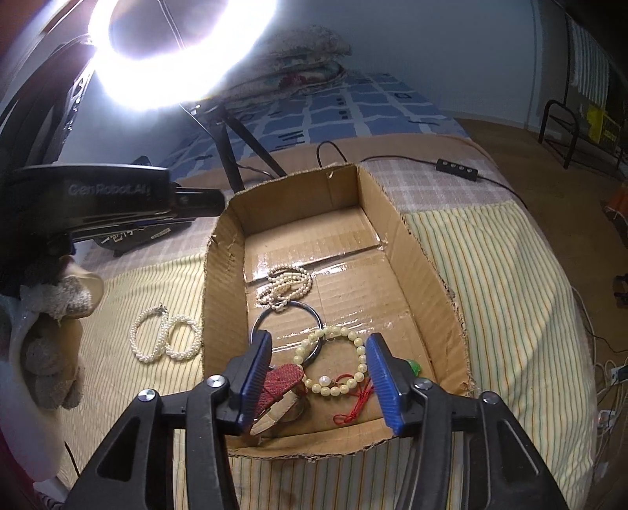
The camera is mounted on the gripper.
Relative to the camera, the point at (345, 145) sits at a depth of 416 millimetres.
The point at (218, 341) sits 179 millimetres from the camera.
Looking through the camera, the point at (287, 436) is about 163 millimetres away.
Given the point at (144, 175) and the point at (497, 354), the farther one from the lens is the point at (497, 354).
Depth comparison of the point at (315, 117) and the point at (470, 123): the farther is the point at (470, 123).
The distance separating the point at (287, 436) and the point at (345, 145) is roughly 462 millimetres.
